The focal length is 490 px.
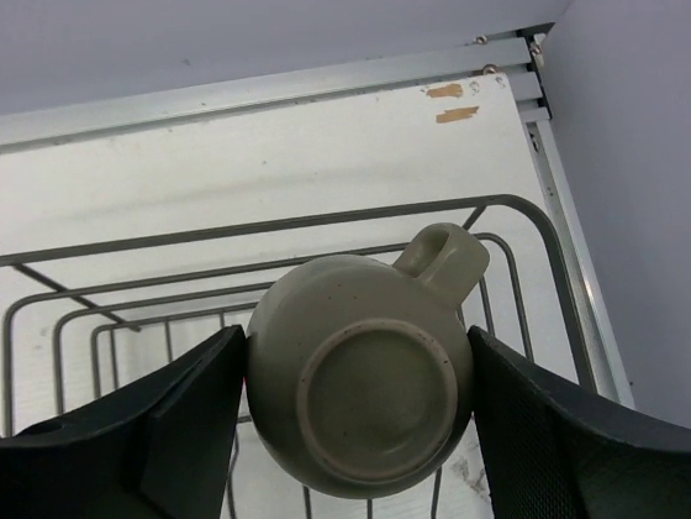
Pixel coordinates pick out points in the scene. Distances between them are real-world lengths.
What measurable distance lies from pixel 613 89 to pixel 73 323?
0.365 m

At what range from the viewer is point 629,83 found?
0.292m

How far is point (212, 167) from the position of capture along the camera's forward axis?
0.318 m

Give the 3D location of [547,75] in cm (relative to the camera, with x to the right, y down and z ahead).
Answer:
(15.3, -13.9, 36.6)

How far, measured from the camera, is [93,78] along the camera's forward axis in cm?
29.9

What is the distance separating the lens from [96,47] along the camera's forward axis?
279 millimetres

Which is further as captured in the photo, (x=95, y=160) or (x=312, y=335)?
(x=95, y=160)

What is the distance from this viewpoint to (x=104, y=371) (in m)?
0.286

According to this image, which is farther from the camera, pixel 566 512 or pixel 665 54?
pixel 665 54

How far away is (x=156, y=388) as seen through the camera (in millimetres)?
94

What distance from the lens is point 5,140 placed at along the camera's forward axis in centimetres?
30.8

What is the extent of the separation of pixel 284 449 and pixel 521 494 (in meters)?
0.054

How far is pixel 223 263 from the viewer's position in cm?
30.6

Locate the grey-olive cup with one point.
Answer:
(360, 398)

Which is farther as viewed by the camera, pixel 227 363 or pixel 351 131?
pixel 351 131

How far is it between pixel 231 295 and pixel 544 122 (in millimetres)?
258

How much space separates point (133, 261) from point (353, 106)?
6.91 inches

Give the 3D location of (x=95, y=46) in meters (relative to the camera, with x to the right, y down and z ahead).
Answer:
(-0.141, -0.120, 0.278)
